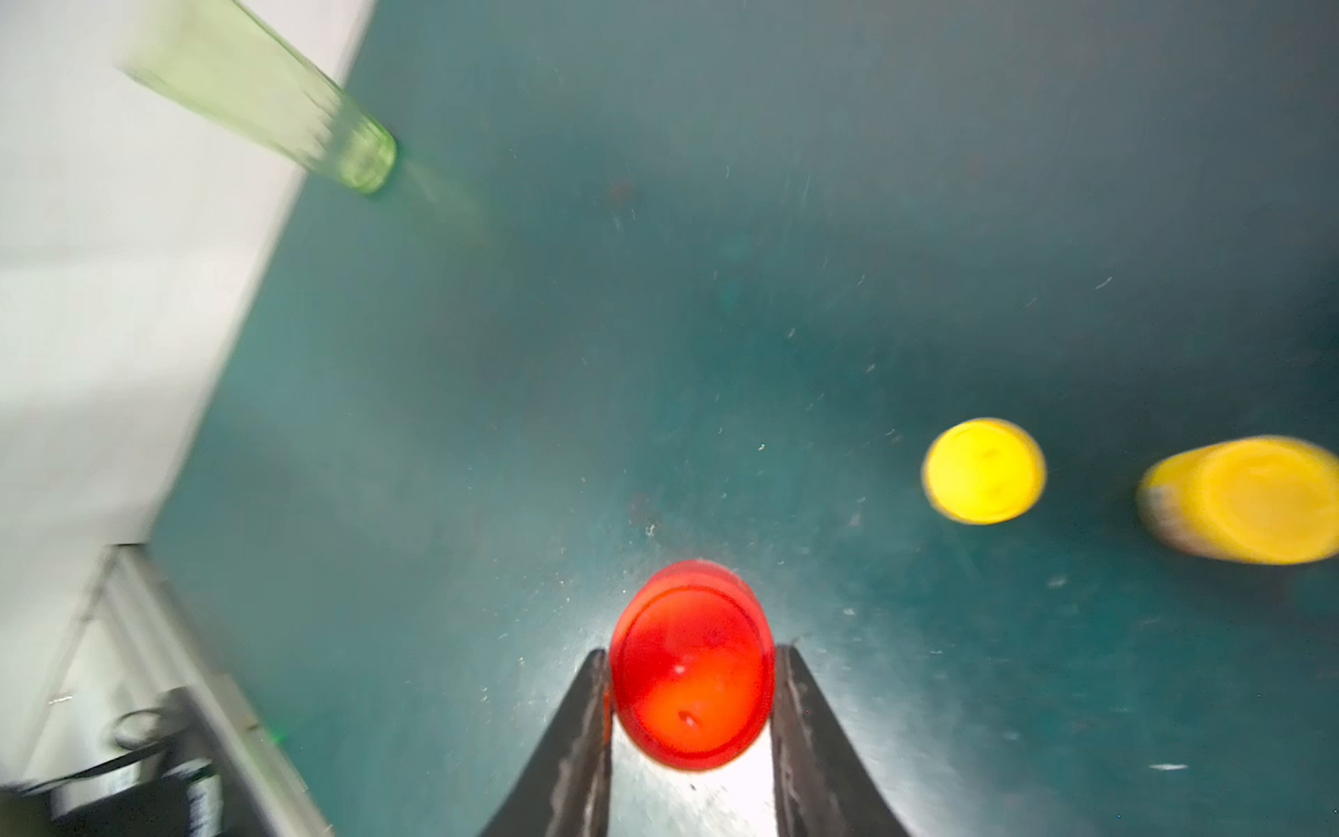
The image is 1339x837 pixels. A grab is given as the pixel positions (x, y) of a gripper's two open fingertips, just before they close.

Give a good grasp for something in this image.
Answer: [[923, 421], [1024, 545]]

